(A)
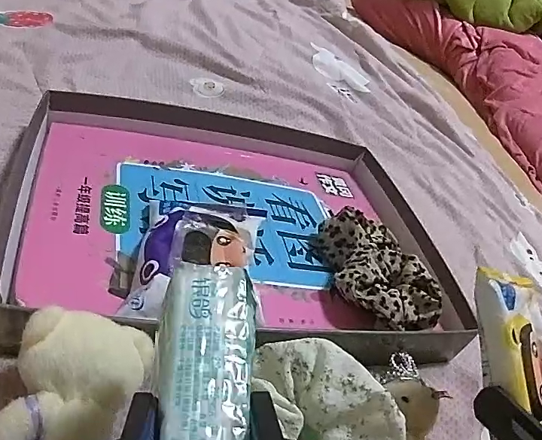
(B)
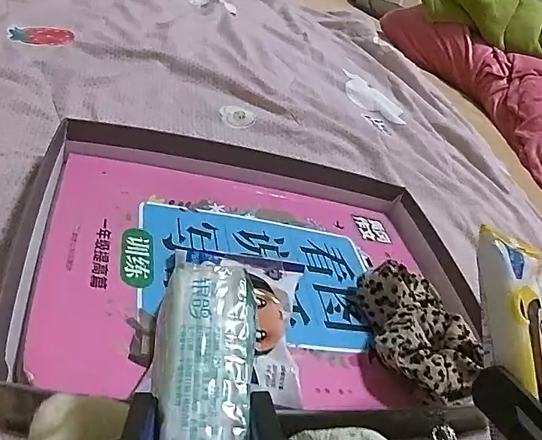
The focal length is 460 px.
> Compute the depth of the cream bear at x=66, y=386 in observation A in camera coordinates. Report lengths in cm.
Approximately 15.8 cm.
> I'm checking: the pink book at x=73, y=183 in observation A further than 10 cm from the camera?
yep
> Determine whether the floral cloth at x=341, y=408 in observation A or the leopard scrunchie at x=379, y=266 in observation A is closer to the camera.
The floral cloth is closest.
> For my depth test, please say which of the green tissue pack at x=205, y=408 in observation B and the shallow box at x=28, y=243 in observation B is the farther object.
The shallow box is farther.
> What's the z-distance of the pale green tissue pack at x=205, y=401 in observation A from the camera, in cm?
I'd say 10.0 cm.
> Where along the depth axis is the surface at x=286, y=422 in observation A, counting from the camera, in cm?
Close to 18.0 cm.
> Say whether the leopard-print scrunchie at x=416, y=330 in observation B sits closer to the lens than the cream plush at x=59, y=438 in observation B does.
nope
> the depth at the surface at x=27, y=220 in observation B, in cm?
About 22.5 cm from the camera.
